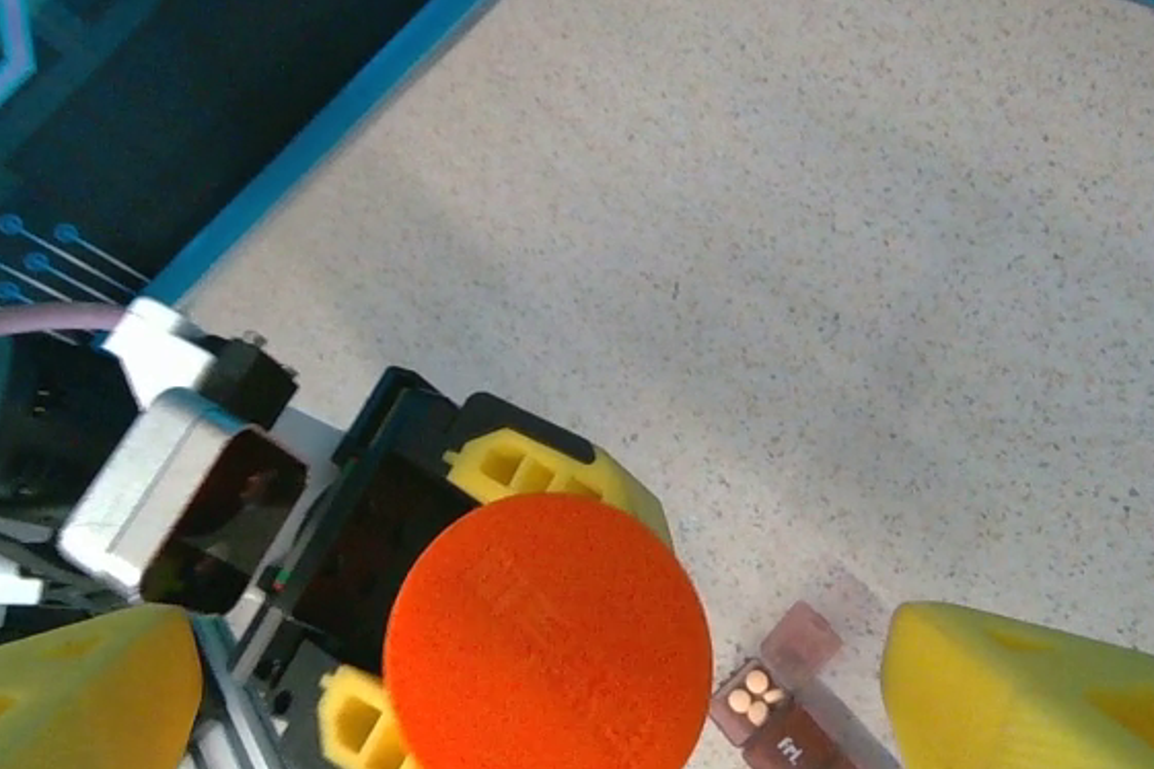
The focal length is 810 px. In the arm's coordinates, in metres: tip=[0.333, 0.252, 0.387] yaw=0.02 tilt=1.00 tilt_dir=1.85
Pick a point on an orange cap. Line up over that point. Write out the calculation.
Orange cap: at (548, 640)
Where the gripper would land: (607, 667)
Gap right in the image ≈ -0.008 m
Gap up in the image ≈ 0.004 m
Image right, in the arm's axes = (cos(yaw), sin(yaw)) = (cos(0.02), sin(0.02)) = (1.000, 0.020)
Image up, in the arm's axes = (-sin(yaw), cos(yaw)) = (-0.020, 1.000)
Move = gap right · image right + gap up · image up = -0.008 · (1.000, 0.020) + 0.004 · (-0.020, 1.000) = (-0.008, 0.004) m
New position = tip + move = (0.333, 0.252) + (-0.008, 0.004) = (0.325, 0.256) m
Length of the move = √((-0.008)² + 0.004²) = 0.009 m
Lined up already (within 0.02 m)? 0.009 < 0.02, so yes
